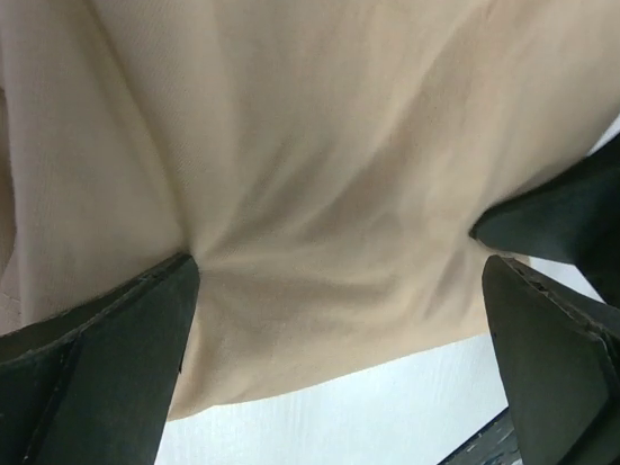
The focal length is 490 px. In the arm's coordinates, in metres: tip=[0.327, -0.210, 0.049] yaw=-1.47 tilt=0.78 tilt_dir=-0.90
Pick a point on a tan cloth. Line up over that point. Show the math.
Tan cloth: pixel (329, 100)
Going straight down, the gripper lands at: (303, 232)
Error right in the picture ≈ 0.010 m
Error up in the picture ≈ 0.043 m
Picture right, in the arm's axes = (cos(yaw), sin(yaw)) = (cos(-1.47), sin(-1.47)) = (0.101, -0.995)
Picture up, in the arm's axes = (-sin(yaw), cos(yaw)) = (0.995, 0.101)
Move = error right * picture right + error up * picture up = 0.010 * (0.101, -0.995) + 0.043 * (0.995, 0.101) = (0.044, -0.006) m
Goal = tip + move = (0.327, -0.210) + (0.044, -0.006) = (0.371, -0.216) m
Length of the move = sqrt(0.044^2 + (-0.006)^2) = 0.044 m
Lined up already (within 0.02 m)? 0.044 >= 0.02, so no
